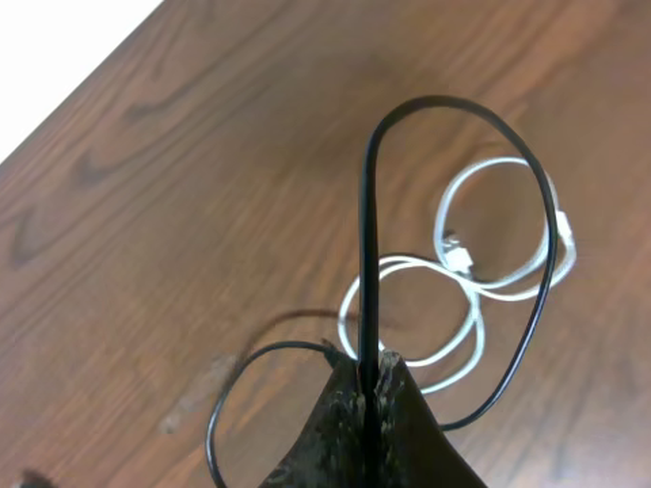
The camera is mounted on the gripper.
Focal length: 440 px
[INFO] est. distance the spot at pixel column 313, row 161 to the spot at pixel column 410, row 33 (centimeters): 14.2
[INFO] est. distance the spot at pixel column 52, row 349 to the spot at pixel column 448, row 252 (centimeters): 34.5
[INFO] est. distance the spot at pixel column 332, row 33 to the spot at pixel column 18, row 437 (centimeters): 43.9
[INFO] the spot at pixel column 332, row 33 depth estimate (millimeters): 396
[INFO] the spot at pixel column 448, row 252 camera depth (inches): 13.0
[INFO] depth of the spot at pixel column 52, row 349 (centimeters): 39.5
